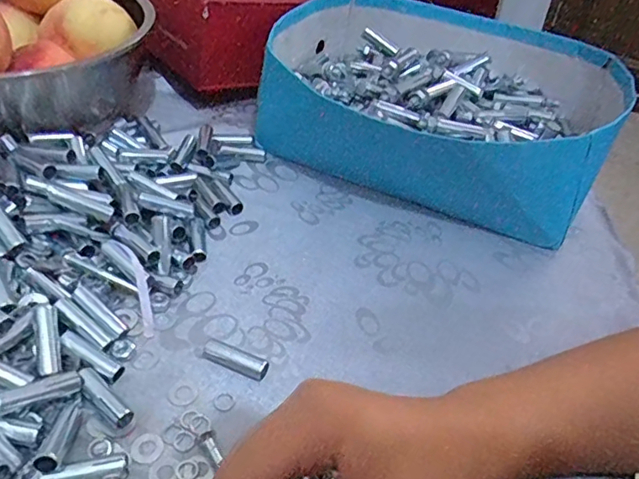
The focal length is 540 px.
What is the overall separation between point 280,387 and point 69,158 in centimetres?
23.3

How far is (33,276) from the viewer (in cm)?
33.1

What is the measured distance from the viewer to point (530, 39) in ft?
1.768

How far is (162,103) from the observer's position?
55.3 cm

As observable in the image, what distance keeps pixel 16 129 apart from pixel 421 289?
0.332 metres

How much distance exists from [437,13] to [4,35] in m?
0.398

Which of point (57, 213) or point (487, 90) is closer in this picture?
point (57, 213)

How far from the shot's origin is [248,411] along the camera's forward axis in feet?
0.987

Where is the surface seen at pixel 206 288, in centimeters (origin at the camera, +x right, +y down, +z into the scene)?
(-7.7, 3.3, 37.0)

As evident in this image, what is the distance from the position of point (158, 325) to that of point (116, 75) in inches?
10.27

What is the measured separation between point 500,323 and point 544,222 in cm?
10.4

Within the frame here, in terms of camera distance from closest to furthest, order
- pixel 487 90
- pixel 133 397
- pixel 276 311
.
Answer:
pixel 133 397 → pixel 276 311 → pixel 487 90

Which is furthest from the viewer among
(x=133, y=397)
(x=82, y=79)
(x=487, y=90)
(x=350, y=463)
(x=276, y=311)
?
(x=487, y=90)

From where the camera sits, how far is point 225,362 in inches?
12.72

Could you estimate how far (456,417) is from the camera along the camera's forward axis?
0.219 metres

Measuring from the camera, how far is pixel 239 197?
44.2 cm

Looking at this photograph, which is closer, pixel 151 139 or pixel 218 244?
pixel 218 244

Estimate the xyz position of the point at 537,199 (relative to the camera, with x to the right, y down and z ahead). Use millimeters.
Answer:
(166, -31, 409)

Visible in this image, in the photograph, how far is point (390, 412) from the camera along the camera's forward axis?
0.683 ft

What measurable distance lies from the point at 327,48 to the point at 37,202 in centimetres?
34.0

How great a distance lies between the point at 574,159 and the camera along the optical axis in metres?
0.381

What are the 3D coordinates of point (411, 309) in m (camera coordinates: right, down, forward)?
(0.063, 0.048, 0.370)
